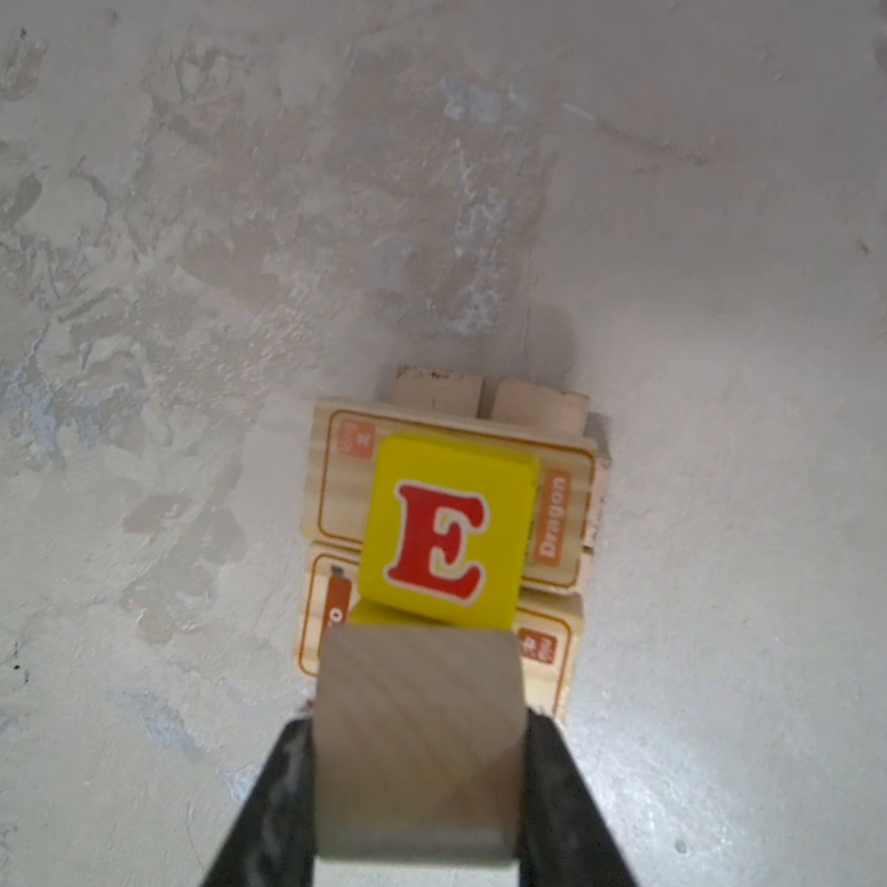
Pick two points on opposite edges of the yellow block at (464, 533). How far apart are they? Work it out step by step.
Actual span ≈ 2.9 cm
Opposite edges: (367, 518), (527, 543)
Apparent span = √((527 - 367)² + (543 - 518)²) = 162 px
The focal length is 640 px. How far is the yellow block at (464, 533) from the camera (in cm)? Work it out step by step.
Distance = focal length × actual span / apparent span = 640 × 2.9 / 162 = 11.5 cm
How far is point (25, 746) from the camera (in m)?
0.250
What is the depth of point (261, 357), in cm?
21.8
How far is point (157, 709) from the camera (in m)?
0.236
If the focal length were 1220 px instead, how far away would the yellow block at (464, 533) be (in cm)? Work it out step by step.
Distance = focal length × actual span / apparent span = 1220 × 2.9 / 162 = 21.8 cm
